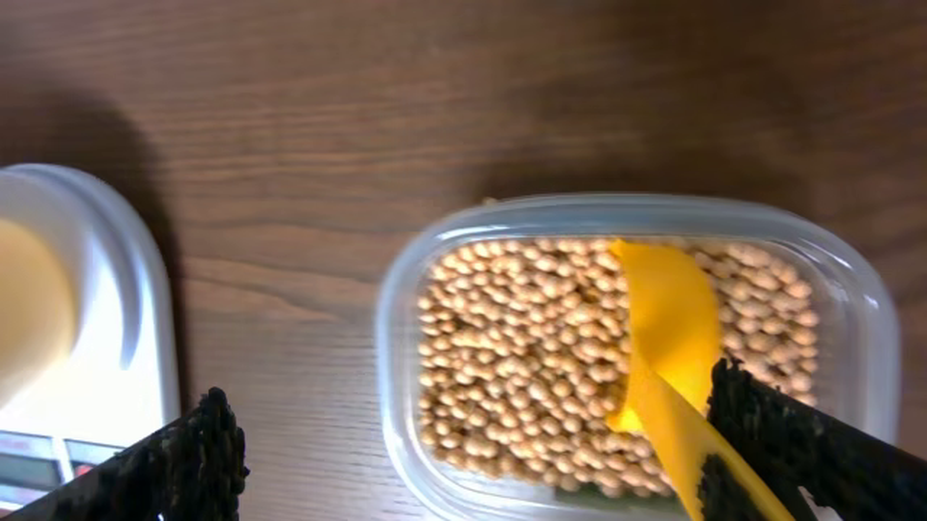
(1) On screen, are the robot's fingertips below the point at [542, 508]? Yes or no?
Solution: No.
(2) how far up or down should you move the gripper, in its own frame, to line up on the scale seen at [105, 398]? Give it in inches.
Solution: The gripper should go 4.5 in down.
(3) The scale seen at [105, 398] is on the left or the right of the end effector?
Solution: Pretty sure it's left.
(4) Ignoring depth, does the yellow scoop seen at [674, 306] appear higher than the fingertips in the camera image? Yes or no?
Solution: Yes.
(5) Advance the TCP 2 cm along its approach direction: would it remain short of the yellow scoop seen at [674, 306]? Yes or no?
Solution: Yes
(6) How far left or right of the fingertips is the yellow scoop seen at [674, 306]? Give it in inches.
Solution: Looks like 2.5 in right.
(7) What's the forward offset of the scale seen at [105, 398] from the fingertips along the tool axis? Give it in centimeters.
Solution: About 13.7 cm, forward only.
